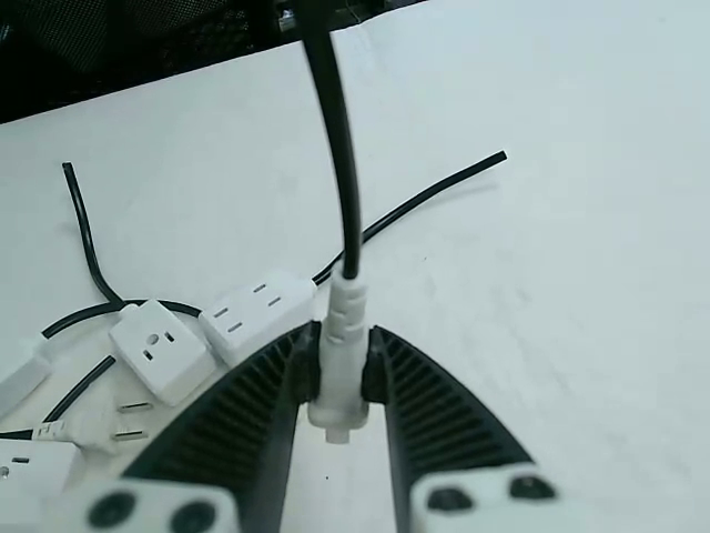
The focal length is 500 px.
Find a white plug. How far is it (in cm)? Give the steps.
Position in the image: (336, 389)
Endpoints: (320, 353), (367, 355)
Span in the image = sqrt((367 - 320)^2 + (355 - 353)^2) = 47 px
True span ≈ 1.2 cm
Distance = focal length * true span / span in the image = 500 * 1.2 / 47 = 12.8 cm
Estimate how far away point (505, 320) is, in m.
0.245
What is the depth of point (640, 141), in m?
0.303
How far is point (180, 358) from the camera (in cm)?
23.6
